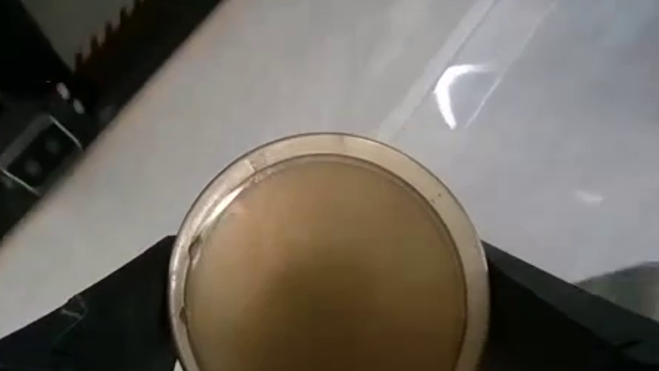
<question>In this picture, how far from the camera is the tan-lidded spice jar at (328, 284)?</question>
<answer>8.7 centimeters.</answer>
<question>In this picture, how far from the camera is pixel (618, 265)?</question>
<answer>30.4 centimeters.</answer>
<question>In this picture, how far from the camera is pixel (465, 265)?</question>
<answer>8.7 centimeters.</answer>
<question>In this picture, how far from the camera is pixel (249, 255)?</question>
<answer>8.6 centimeters.</answer>
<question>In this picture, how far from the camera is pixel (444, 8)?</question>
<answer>36.6 centimeters.</answer>
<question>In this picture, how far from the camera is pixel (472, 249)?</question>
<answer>8.7 centimeters.</answer>
